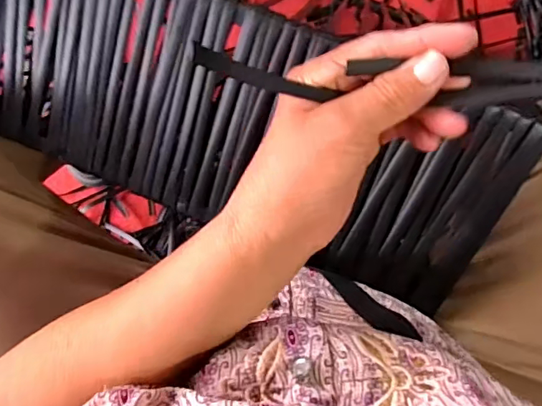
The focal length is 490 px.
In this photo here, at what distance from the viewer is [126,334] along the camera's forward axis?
255mm

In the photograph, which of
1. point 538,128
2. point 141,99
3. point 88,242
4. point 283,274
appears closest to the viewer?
point 283,274

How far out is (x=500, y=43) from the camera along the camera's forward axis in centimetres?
87.0

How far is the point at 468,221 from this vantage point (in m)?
0.376

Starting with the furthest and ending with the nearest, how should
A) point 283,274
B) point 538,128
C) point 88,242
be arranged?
point 88,242 > point 538,128 > point 283,274

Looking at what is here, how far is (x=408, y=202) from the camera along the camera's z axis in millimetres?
382

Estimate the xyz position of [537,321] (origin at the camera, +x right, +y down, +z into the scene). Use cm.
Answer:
(20.3, 8.8, 40.4)

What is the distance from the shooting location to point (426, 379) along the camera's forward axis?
264mm

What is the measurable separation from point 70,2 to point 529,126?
13.68 inches

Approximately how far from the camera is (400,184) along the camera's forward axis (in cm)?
37.9

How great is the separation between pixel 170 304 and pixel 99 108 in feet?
0.702

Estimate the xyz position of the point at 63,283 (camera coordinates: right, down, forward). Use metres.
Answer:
(-0.177, 0.067, 0.411)

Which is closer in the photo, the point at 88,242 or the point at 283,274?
the point at 283,274

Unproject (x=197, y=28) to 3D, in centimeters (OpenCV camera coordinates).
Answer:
(-5.5, -13.0, 34.6)

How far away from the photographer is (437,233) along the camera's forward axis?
0.385 m

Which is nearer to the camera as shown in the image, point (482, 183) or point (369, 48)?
point (369, 48)

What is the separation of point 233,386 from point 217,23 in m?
0.240

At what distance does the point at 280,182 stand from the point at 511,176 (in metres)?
0.205

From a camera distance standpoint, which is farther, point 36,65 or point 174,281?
point 36,65

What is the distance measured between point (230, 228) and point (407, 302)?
213 millimetres

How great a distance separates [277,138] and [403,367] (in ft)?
0.446

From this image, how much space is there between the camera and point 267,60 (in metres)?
0.348

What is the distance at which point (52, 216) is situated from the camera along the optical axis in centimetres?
42.0
